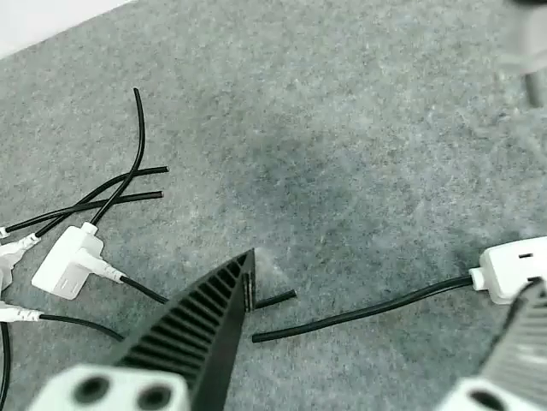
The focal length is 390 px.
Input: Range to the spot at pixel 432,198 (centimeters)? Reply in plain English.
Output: The spot at pixel 432,198 sits 24.2 centimeters from the camera.
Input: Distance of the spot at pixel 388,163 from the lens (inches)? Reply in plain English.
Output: The spot at pixel 388,163 lies at roughly 10.2 inches from the camera.
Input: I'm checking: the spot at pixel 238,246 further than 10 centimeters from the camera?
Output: Yes
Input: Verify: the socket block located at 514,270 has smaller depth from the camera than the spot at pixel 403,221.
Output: Yes
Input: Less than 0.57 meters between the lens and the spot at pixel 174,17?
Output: Yes
